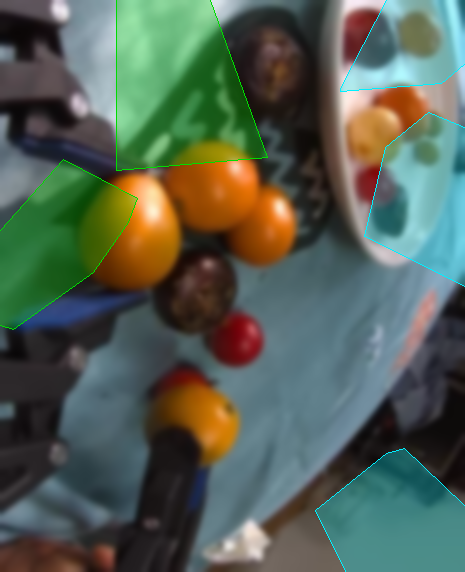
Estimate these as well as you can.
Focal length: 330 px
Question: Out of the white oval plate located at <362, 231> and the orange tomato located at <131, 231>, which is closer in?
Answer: The orange tomato

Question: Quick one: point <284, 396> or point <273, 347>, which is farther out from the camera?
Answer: Point <284, 396>

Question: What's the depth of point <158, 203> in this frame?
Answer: 105 millimetres

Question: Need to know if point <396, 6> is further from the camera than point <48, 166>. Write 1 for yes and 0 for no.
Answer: 1

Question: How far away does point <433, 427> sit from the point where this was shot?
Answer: 1175 millimetres

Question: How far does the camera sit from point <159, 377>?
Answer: 173 millimetres

